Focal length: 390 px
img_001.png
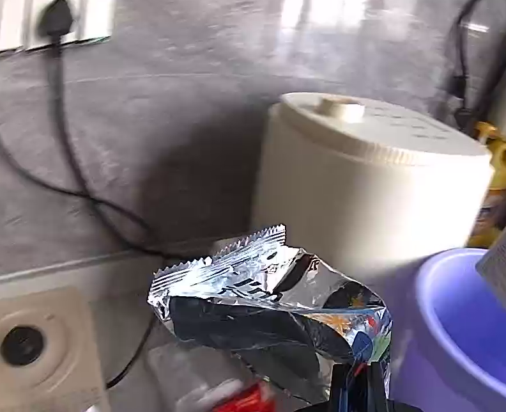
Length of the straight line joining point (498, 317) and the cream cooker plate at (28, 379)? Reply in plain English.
That's roughly 48.5 cm.
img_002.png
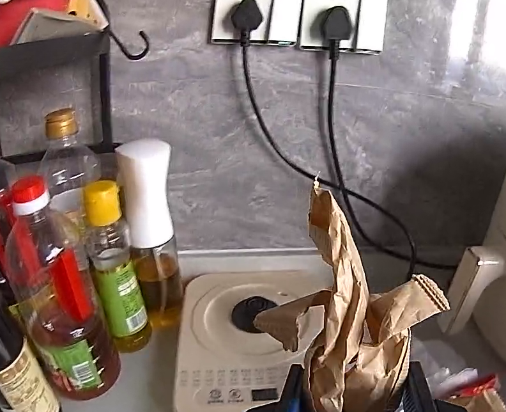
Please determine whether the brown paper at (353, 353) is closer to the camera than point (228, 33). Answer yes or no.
yes
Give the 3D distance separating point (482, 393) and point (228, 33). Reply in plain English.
I get 40.5 cm.
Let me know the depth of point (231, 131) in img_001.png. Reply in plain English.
Roughly 46.0 cm.
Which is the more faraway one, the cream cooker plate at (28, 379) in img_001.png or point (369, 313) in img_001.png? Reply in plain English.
The cream cooker plate at (28, 379) in img_001.png sits farther back.
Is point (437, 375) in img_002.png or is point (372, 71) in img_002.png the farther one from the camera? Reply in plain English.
Point (372, 71) in img_002.png sits farther back.
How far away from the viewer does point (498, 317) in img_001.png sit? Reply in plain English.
It's about 33.4 cm away.
